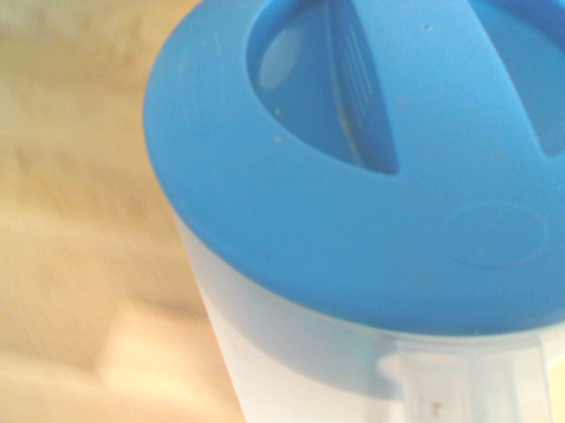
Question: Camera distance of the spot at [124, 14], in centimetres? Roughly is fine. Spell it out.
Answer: forty-four centimetres

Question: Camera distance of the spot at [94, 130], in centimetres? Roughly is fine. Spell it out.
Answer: forty centimetres

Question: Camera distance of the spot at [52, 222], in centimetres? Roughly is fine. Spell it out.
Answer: thirty-seven centimetres

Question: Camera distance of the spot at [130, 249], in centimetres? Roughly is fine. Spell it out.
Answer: thirty-seven centimetres

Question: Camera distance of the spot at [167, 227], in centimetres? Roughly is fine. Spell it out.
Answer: thirty-eight centimetres

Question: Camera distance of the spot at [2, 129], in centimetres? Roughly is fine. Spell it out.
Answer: thirty-nine centimetres

